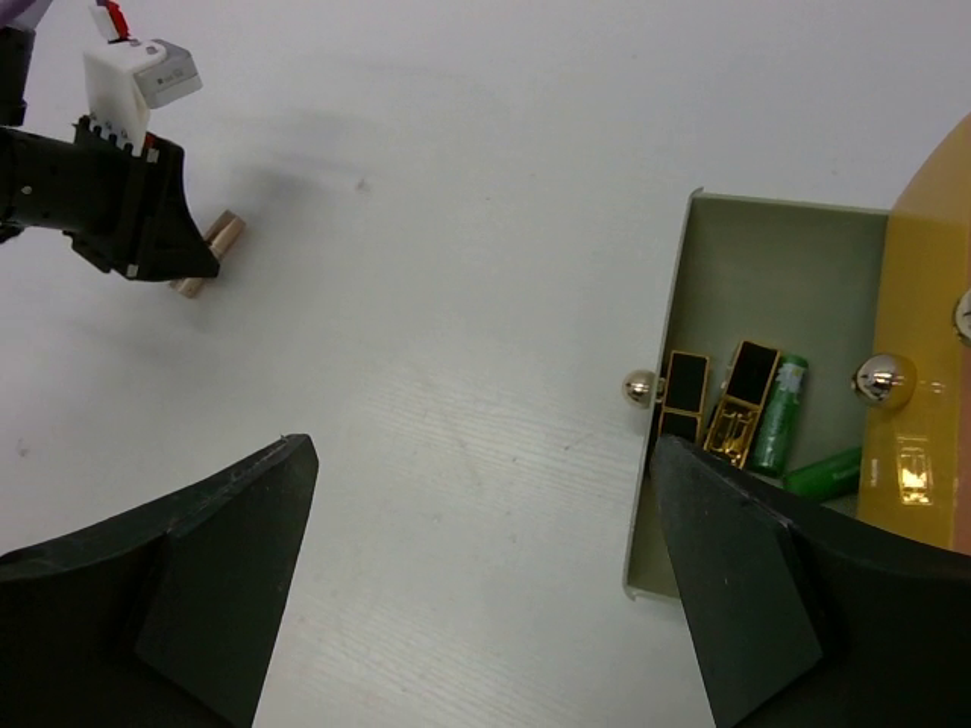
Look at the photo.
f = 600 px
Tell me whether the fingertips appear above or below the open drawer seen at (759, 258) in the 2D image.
below
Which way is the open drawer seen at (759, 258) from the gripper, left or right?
right
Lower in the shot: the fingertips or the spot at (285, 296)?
the fingertips
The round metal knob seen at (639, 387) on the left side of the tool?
nope
